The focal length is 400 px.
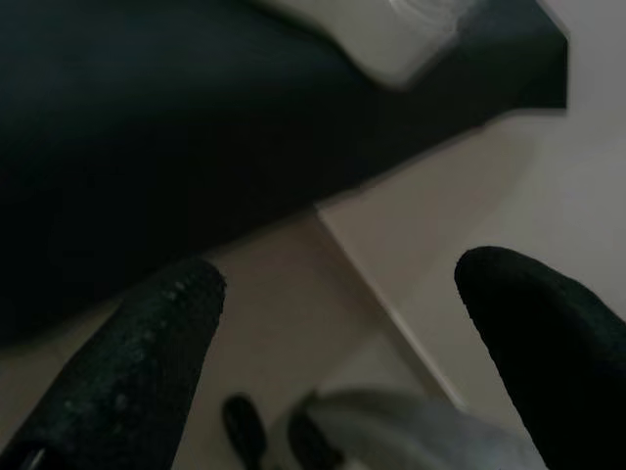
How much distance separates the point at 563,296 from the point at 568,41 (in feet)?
2.013

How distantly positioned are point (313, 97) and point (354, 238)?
75.0 centimetres

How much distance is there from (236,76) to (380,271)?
2.623 feet

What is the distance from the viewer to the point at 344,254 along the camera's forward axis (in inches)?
37.93

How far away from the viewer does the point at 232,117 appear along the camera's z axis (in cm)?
16.9

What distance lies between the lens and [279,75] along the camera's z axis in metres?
0.187

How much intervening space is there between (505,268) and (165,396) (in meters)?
0.070

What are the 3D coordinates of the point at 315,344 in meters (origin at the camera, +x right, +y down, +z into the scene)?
(0.000, 0.245, 0.895)

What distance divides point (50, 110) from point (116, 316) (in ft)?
0.291

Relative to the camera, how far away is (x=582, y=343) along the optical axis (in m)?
0.063

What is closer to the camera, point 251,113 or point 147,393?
point 147,393

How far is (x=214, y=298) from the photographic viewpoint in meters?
0.094

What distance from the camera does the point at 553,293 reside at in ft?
0.233

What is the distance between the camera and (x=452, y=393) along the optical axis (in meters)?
0.946

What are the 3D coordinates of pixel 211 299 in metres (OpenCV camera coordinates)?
(-0.024, 0.015, 0.091)

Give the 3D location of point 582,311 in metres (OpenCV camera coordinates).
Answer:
(0.044, 0.013, 0.066)

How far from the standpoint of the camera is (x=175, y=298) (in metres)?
0.076

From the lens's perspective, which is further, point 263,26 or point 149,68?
point 263,26

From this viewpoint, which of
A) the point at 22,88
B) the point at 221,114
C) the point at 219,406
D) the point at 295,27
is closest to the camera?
the point at 22,88

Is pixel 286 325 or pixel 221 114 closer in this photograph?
pixel 221 114

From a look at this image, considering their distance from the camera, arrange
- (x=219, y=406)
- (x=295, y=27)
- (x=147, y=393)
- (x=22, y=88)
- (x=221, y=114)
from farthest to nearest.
1. (x=219, y=406)
2. (x=295, y=27)
3. (x=221, y=114)
4. (x=22, y=88)
5. (x=147, y=393)

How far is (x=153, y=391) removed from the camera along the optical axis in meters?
0.063

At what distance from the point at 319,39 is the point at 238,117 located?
0.253ft
